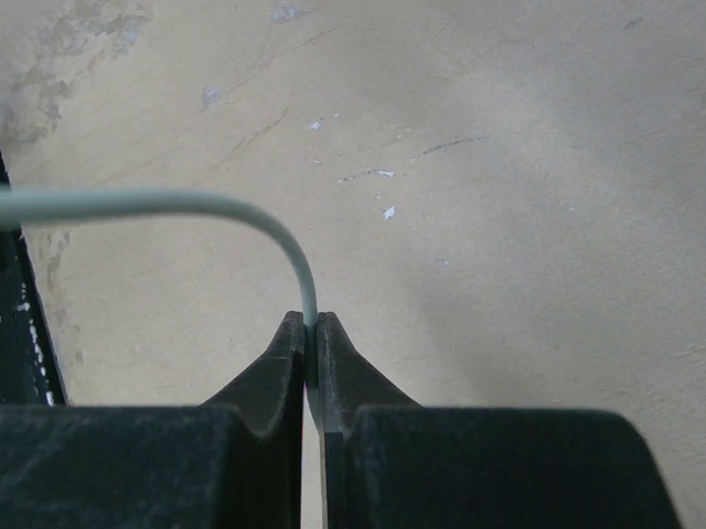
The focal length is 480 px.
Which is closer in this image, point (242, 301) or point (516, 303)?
point (516, 303)

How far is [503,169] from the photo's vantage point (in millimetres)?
229

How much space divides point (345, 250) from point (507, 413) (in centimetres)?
21.3

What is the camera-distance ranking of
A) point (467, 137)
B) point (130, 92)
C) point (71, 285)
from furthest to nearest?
1. point (130, 92)
2. point (71, 285)
3. point (467, 137)

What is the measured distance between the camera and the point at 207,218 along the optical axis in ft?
0.926

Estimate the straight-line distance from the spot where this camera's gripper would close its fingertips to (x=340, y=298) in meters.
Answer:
0.093

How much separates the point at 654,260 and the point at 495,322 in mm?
66

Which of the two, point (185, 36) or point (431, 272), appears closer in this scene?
point (431, 272)

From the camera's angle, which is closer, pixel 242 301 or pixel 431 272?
pixel 431 272

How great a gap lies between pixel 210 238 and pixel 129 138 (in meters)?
0.112

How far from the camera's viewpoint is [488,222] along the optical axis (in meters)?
0.225

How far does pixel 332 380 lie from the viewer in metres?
0.091

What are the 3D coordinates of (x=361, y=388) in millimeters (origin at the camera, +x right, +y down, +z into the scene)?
(1, 22, 86)

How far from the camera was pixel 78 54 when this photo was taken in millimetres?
368

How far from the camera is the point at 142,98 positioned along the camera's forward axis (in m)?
0.328

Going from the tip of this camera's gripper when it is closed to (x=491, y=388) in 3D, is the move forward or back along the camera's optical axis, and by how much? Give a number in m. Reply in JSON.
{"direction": "forward", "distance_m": 0.059}

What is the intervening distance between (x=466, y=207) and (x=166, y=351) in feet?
0.602

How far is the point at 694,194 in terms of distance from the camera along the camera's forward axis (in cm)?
20.0

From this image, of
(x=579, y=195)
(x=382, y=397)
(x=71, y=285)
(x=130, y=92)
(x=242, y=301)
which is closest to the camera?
(x=382, y=397)

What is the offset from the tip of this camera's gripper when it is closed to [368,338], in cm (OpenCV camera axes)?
(2.0, 1.8, 8.2)

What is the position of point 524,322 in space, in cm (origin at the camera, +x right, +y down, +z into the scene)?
(7.3, 2.5, 21.0)

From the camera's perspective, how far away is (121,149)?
32.3 cm

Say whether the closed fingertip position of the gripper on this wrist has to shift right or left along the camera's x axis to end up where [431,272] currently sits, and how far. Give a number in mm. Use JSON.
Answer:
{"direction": "right", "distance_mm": 50}

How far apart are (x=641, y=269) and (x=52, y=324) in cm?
33.9

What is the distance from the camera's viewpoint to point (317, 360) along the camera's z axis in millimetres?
101

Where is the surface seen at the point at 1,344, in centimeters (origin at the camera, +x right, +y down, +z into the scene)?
(-24.7, 5.6, 31.6)
